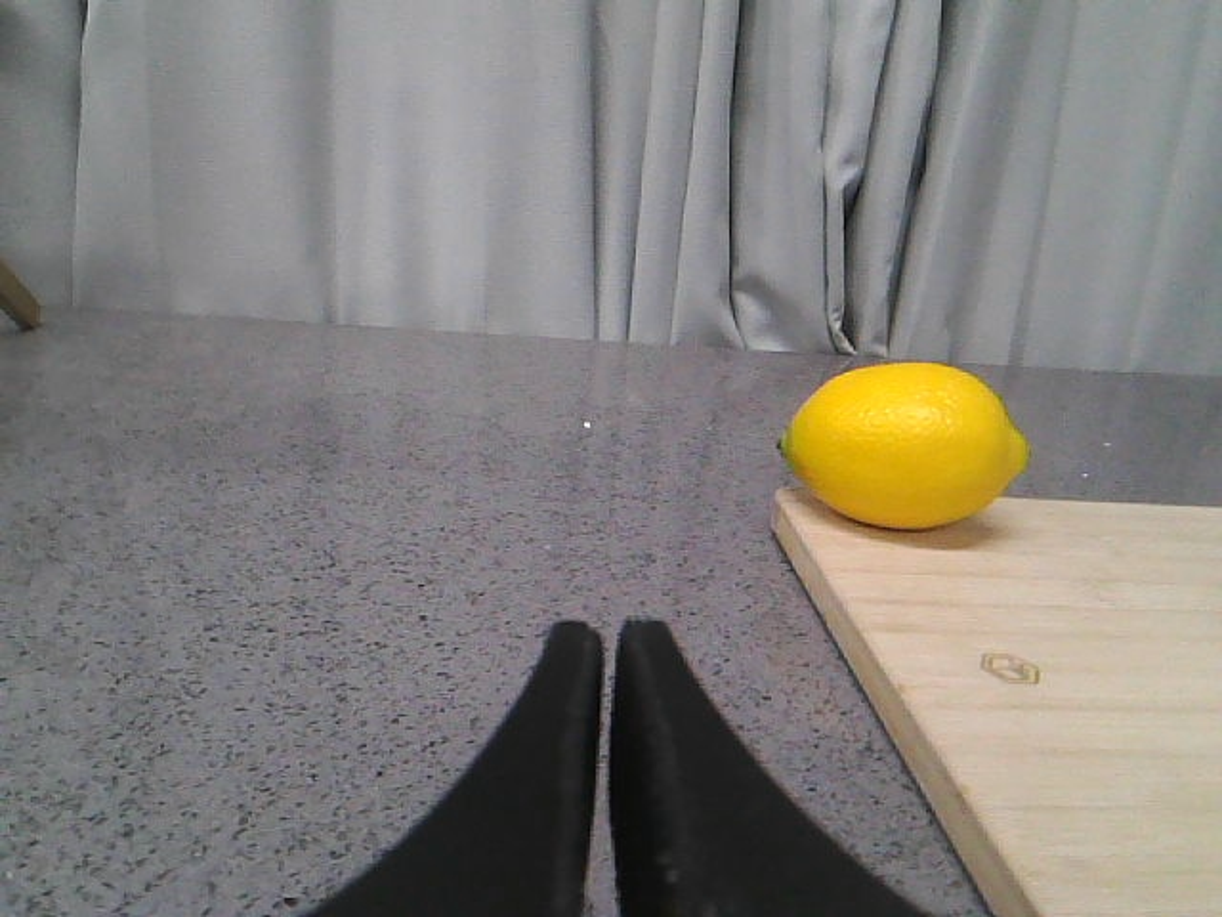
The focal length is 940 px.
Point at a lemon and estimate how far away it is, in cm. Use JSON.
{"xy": [902, 444], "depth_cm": 34.7}
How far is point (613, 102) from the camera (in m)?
0.678
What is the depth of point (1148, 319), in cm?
74.9
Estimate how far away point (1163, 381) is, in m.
0.737
